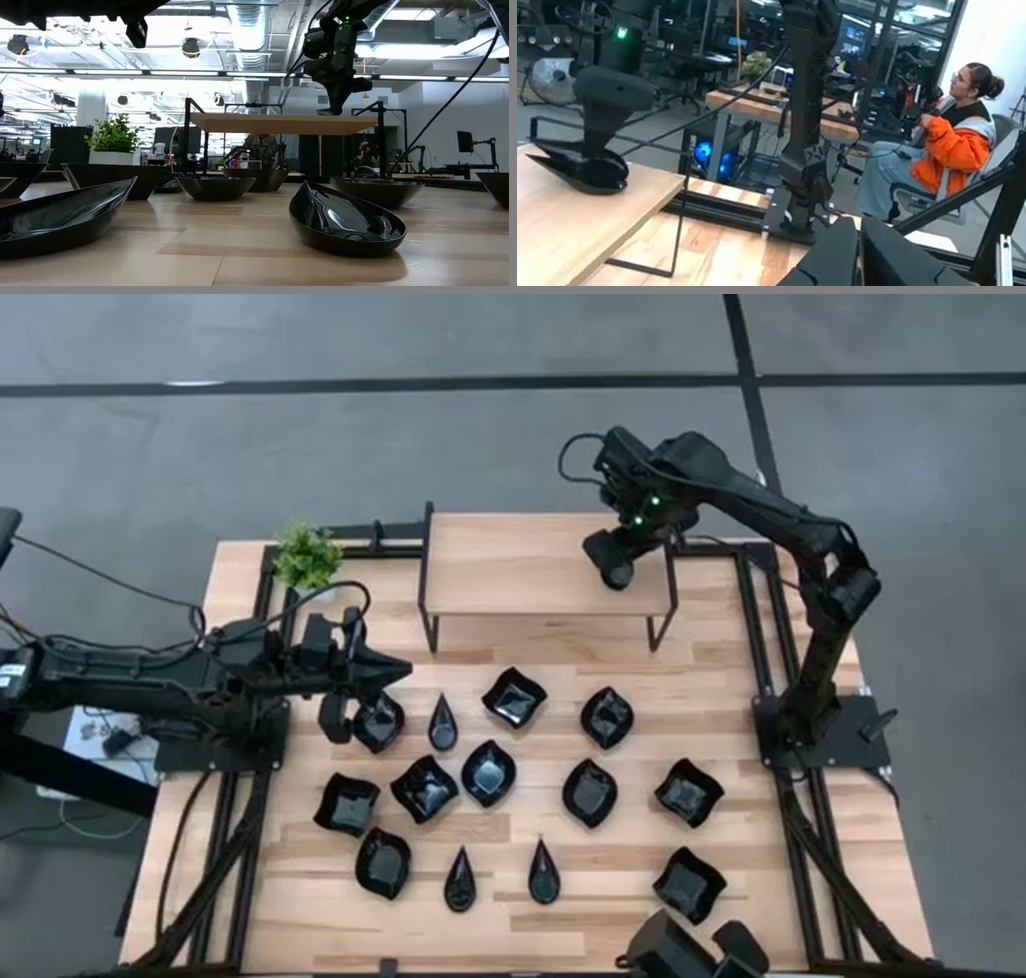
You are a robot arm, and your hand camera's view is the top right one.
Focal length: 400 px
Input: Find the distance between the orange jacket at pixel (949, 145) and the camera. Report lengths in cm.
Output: 195.3 centimetres
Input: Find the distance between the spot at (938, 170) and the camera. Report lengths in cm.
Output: 203.7 centimetres
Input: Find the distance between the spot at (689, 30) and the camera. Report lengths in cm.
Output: 396.4 centimetres
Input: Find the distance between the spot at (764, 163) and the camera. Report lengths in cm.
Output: 321.1 centimetres
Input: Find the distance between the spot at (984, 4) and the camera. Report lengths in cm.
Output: 360.4 centimetres
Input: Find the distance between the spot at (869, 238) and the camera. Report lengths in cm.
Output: 9.0 centimetres
